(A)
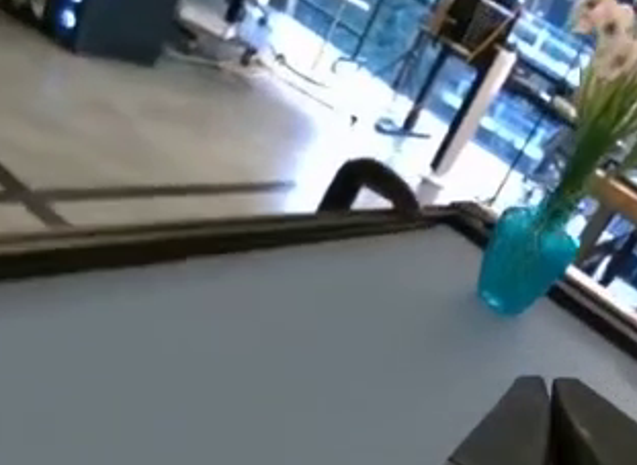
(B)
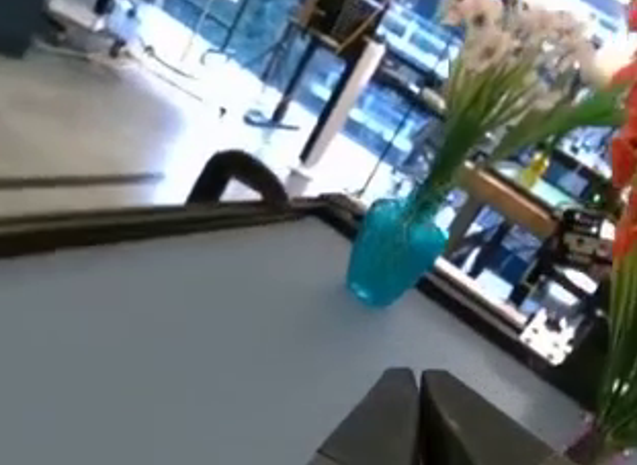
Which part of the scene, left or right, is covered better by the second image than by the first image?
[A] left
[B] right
[B] right
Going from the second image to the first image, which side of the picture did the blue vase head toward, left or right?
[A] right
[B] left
[A] right
